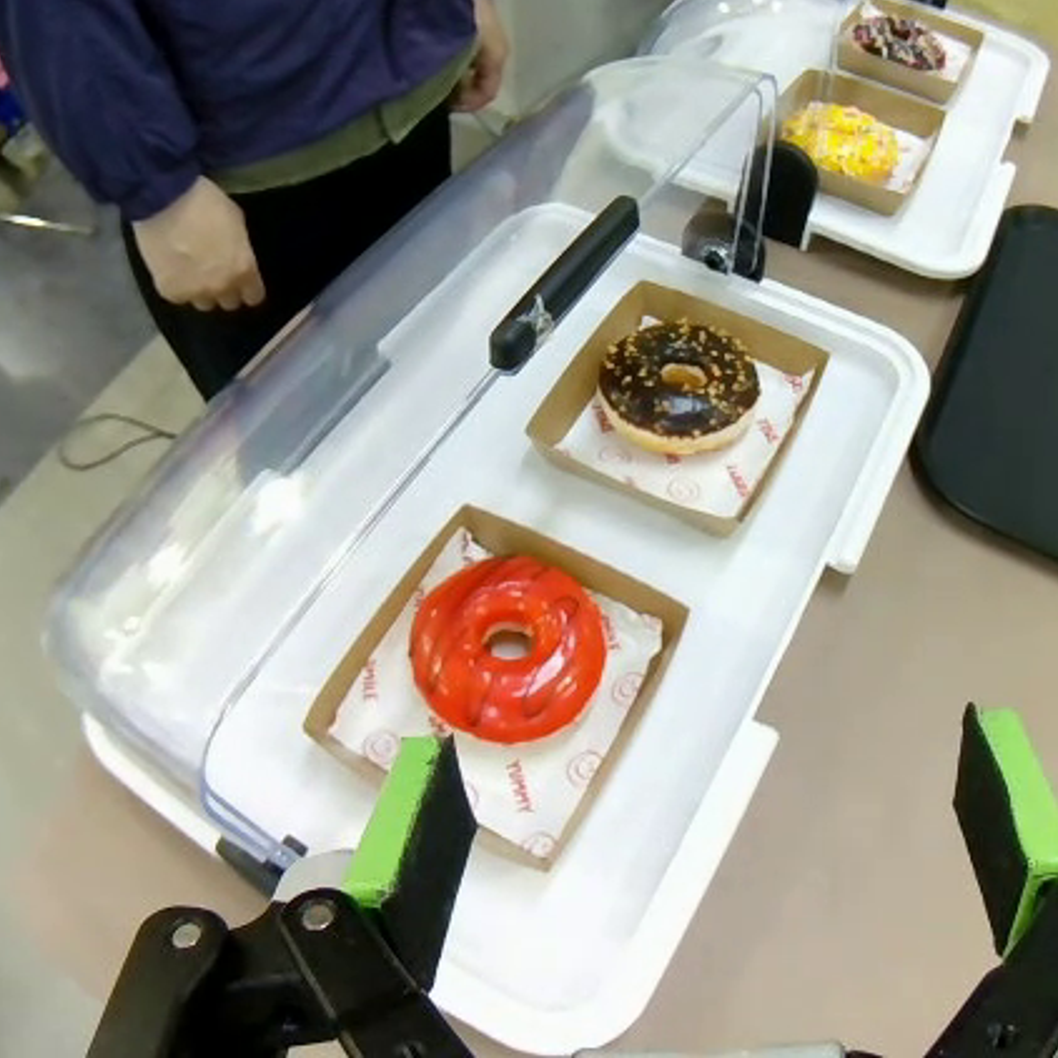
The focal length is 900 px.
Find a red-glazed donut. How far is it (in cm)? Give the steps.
Position in the image: (510, 700)
Edges: (412, 650), (605, 650)
Span in the image = 605 - 412 = 193 px
Real span ≈ 9.1 cm
Distance = focal length × real span / span in the image = 900 × 9.1 / 193 = 42.4 cm
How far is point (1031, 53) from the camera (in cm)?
82.8
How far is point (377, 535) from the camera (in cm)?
48.2
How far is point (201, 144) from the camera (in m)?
0.553
